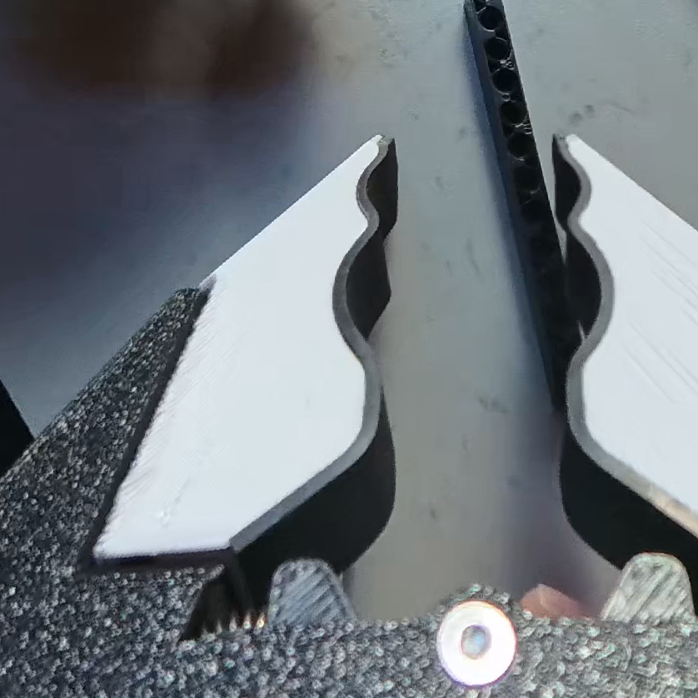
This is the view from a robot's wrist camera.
Operator: How far does point (x=46, y=376) lie from the point of view of this shot in inches? Roughly is fine.
Robot: Roughly 6 inches.
Operator: How far does point (x=191, y=584) lie from the point of view of this shot in inches? Roughly is fine.
Robot: Close to 3 inches.
Operator: what is distance of point (x=32, y=266) to the camera
Measure in inches. Roughly is fine.
Robot: The camera is 6 inches from point (x=32, y=266).
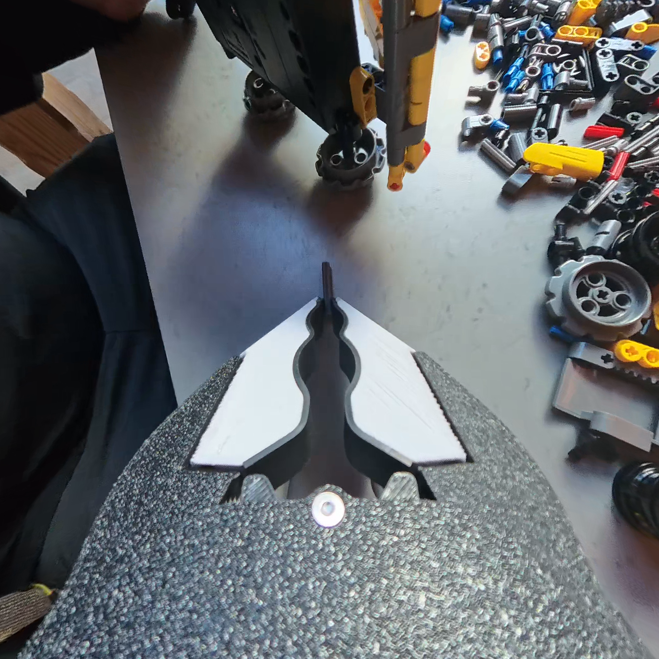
Operator: How far does point (x=401, y=127) lie from the point of view of this shot in inches? Roughly is fine.
Robot: Roughly 4 inches.
Operator: How far does point (x=472, y=336) lie from the point of view of this shot in inches? Roughly is fine.
Robot: Close to 5 inches.
Operator: what is distance of point (x=460, y=404) to the camera
Measure in inches. Roughly is fine.
Robot: The camera is 3 inches from point (x=460, y=404).
